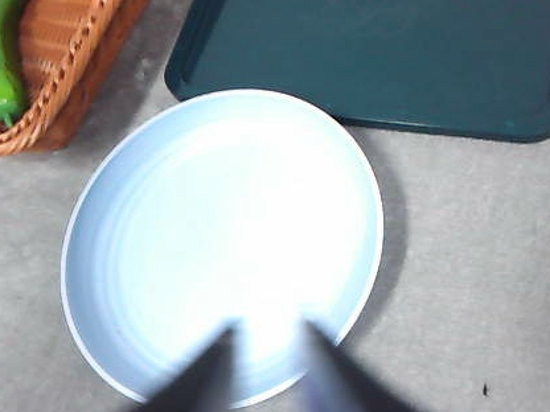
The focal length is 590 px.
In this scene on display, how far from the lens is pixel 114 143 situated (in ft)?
1.403

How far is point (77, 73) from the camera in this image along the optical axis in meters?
0.390

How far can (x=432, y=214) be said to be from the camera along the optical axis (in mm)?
338

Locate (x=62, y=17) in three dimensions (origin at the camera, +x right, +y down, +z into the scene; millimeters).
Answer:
(-169, -151, 480)

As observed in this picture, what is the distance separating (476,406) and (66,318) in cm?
25.0

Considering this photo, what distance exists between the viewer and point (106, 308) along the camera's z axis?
37.4 cm

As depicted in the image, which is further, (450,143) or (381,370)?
(450,143)

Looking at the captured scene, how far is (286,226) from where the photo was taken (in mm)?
362

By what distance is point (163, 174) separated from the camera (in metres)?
0.404

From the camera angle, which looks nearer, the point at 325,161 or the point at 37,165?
the point at 325,161

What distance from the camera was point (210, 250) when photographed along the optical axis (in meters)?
0.370

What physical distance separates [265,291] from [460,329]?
11.0cm

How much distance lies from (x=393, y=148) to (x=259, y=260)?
10.6 centimetres

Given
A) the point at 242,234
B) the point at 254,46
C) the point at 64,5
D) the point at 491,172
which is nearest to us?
the point at 491,172

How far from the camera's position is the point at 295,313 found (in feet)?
1.108

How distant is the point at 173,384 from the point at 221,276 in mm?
267

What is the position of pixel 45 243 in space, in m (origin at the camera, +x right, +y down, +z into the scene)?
(-0.157, 0.026, 0.408)

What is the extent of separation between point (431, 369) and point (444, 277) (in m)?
0.049

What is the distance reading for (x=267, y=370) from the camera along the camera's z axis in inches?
12.93

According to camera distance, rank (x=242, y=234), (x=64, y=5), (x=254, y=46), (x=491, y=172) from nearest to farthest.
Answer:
(x=491, y=172) < (x=242, y=234) < (x=254, y=46) < (x=64, y=5)

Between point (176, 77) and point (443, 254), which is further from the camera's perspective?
point (176, 77)

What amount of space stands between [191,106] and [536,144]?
0.210 meters

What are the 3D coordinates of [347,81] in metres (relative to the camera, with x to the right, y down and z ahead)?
(0.046, -0.080, 0.385)
